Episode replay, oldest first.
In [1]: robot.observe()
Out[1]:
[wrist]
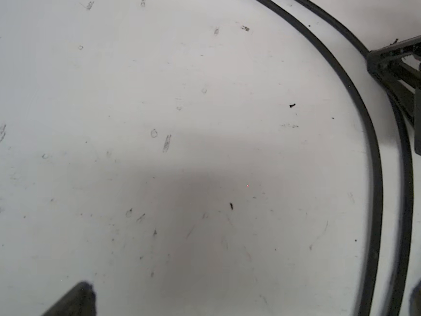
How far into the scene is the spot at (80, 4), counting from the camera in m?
0.254
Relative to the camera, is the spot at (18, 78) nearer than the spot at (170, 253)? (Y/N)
N
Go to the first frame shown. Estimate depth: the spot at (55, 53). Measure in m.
0.238
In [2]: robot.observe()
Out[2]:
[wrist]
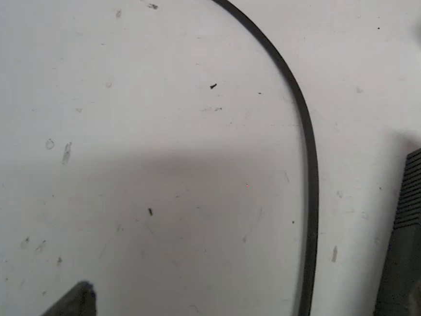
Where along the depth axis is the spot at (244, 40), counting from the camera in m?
0.225
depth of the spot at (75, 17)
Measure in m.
0.222
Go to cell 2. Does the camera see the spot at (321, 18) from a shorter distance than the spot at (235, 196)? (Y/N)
N
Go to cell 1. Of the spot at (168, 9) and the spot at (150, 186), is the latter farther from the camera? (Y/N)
N
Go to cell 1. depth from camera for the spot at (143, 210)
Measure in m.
0.204
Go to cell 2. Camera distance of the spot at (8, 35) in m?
0.215
